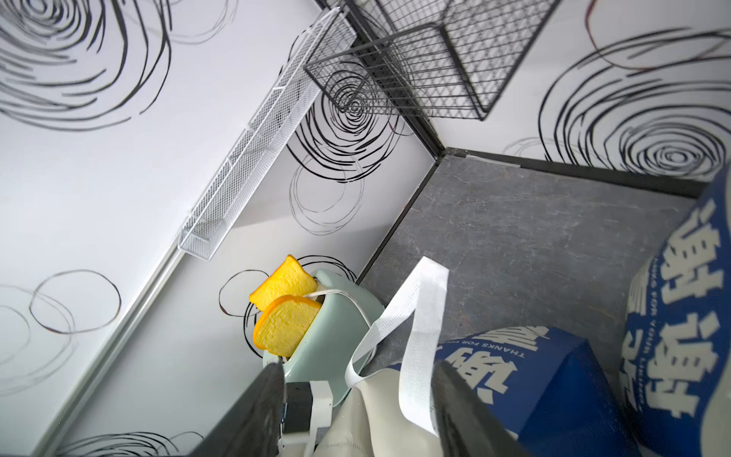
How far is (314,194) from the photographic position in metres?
0.61

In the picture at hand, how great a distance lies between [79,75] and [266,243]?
0.38 metres

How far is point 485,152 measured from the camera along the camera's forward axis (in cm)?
59.8

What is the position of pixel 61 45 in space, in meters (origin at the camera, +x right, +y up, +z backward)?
(-0.417, 0.239, -0.359)

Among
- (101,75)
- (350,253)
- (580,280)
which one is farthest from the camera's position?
(350,253)

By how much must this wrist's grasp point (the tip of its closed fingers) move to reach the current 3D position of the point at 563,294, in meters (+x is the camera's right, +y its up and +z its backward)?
(0.295, -0.039, -0.272)

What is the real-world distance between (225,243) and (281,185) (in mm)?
167

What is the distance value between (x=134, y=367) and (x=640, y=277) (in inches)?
32.94

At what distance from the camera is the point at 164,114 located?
17.03 inches

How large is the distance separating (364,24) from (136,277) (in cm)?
60.9

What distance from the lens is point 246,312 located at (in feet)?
2.03

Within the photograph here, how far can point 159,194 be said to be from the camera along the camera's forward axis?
0.46 m

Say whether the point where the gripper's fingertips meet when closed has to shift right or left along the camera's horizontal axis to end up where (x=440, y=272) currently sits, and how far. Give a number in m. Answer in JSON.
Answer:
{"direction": "right", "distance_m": 0.041}

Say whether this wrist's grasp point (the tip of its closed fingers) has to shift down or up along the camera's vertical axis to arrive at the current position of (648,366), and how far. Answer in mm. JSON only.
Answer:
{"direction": "down", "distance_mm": 56}

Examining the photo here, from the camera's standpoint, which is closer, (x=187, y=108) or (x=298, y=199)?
(x=187, y=108)

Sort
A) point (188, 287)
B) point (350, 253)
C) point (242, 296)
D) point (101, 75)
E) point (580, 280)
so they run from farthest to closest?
point (350, 253) → point (242, 296) → point (188, 287) → point (101, 75) → point (580, 280)

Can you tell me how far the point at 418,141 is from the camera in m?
0.69

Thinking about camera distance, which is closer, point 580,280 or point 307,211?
point 580,280

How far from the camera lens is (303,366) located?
450mm

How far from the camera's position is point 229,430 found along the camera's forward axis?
0.206 feet

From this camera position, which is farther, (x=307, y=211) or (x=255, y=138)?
(x=307, y=211)

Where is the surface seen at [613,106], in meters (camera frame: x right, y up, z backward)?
(0.345, 0.153, -0.345)

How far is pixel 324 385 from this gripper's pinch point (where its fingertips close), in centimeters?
20.1

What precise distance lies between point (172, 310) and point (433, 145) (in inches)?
28.08

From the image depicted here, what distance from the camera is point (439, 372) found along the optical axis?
9.1 cm

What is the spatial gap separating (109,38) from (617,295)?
2.572 ft

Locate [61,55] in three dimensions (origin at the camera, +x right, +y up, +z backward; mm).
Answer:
(-420, 228, -361)
